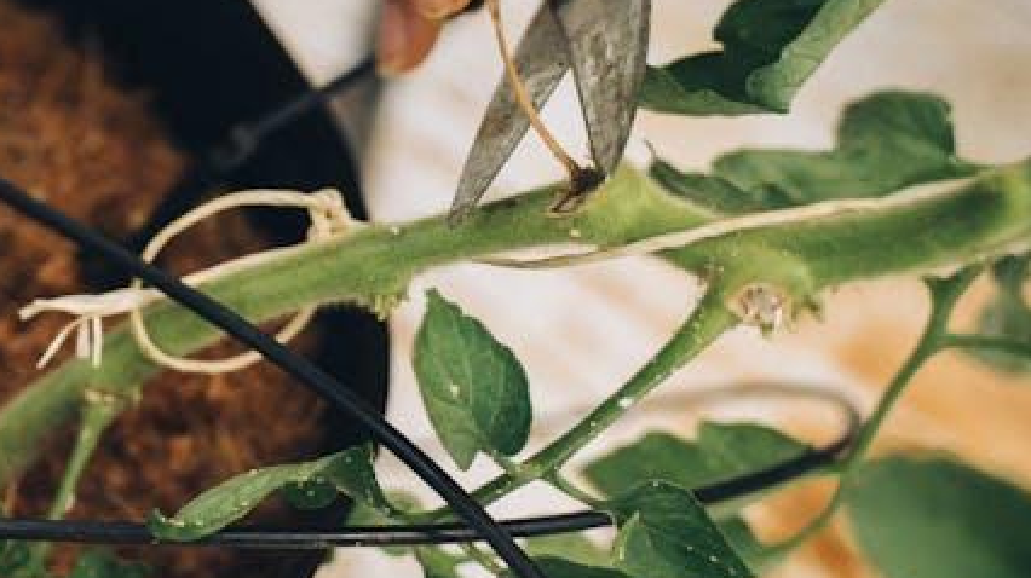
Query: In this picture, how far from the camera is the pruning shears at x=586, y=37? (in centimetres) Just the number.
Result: 49.1
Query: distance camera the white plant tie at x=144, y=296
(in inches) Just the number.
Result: 19.9
